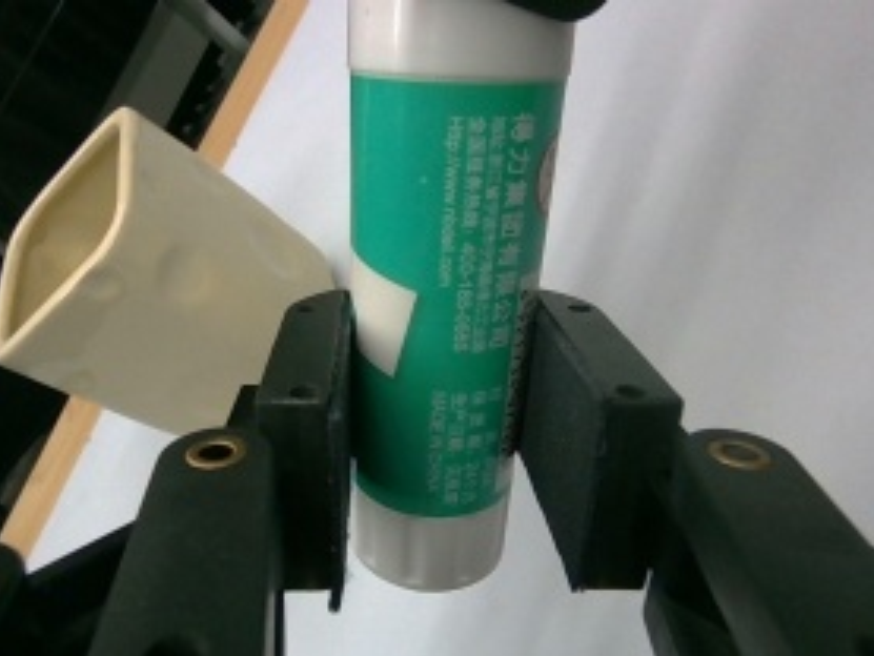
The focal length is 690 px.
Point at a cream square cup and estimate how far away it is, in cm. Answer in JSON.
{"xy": [159, 269], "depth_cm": 21.1}
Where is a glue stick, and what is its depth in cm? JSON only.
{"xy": [459, 61], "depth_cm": 7.8}
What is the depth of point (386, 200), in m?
0.088
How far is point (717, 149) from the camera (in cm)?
20.6
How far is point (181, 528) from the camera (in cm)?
6.3
